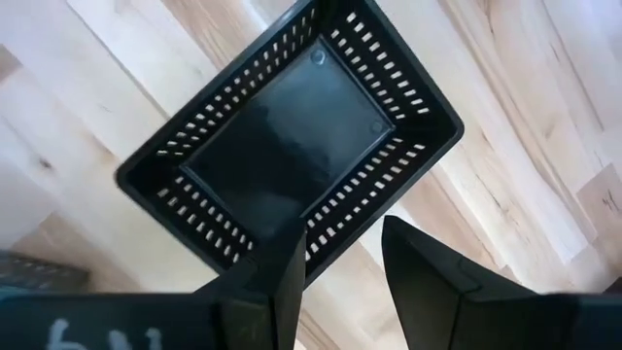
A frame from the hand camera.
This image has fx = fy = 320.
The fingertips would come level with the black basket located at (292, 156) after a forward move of 0.12 m.
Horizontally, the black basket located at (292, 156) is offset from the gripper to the left.
